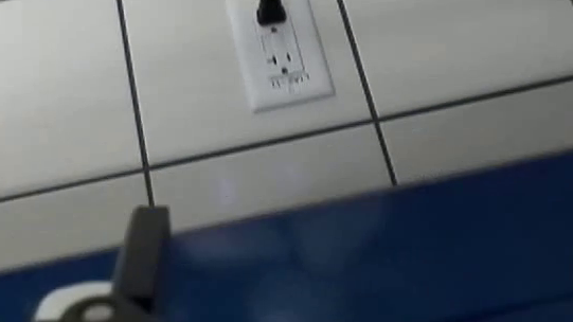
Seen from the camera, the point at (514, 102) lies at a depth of 0.675 m.
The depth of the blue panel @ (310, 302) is 0.273 m.
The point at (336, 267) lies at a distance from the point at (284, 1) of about 0.479 m.
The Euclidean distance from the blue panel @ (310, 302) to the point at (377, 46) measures 0.458 m.
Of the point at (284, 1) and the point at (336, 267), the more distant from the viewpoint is the point at (284, 1).
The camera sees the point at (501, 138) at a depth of 0.663 m.
